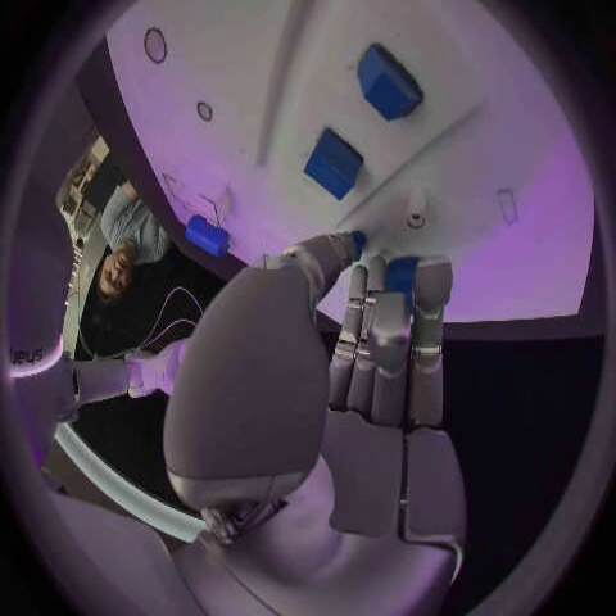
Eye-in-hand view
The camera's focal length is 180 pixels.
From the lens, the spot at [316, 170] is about 0.068 metres away.
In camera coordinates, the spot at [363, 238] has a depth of 0.127 metres.
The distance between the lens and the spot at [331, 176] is 0.067 metres.
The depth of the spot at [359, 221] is 0.117 metres.
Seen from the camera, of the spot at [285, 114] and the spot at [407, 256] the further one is the spot at [407, 256].
